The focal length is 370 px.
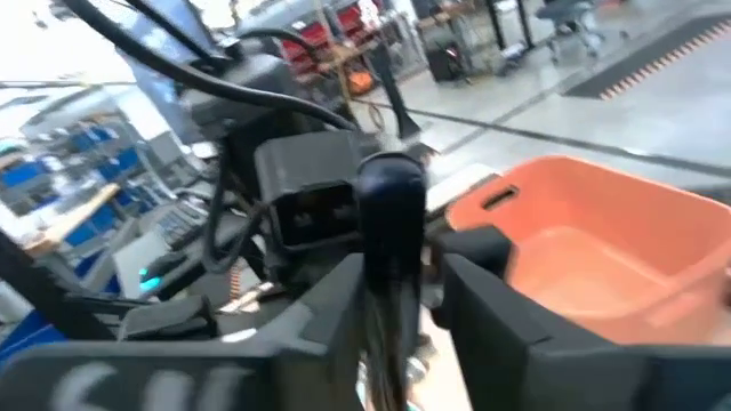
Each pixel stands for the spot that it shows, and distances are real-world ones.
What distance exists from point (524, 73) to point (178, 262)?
415.9cm

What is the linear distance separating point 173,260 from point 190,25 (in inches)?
23.41

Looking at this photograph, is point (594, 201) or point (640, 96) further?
point (640, 96)

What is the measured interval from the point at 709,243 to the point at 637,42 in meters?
3.990

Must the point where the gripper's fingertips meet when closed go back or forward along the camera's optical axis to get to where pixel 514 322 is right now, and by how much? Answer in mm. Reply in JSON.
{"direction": "back", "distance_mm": 43}

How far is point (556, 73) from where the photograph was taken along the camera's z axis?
3620 millimetres

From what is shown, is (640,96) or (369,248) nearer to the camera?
(369,248)

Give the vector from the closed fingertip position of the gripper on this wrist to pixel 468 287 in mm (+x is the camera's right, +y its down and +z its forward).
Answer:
(12, 0, -24)

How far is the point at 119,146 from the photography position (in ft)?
11.463

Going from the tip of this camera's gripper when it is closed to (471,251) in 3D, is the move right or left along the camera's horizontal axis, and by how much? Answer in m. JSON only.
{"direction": "right", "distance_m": 0.038}

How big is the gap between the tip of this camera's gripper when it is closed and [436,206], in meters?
0.663

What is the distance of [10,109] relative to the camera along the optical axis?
3356mm

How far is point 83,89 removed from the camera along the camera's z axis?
347.3cm

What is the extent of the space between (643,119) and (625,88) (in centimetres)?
60.0

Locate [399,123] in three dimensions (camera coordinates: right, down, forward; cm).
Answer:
(30.6, -87.8, 385.0)

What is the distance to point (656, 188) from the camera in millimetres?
378

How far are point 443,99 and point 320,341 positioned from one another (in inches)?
186.06

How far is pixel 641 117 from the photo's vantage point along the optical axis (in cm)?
234.0

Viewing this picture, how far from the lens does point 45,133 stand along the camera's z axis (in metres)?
3.423

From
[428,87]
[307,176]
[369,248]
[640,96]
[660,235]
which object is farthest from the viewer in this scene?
[428,87]

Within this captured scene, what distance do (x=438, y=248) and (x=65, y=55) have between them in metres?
4.505

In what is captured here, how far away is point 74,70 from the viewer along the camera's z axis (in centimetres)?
342.6

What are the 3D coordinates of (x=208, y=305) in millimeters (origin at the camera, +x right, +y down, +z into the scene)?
(-73, 44, 165)

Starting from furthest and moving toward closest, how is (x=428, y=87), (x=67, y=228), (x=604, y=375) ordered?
(x=428, y=87), (x=67, y=228), (x=604, y=375)

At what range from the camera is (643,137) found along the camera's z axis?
214.4cm

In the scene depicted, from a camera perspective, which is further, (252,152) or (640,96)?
(640,96)

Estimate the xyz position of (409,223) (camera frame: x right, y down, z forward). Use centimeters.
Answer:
(1.0, 0.4, 9.1)
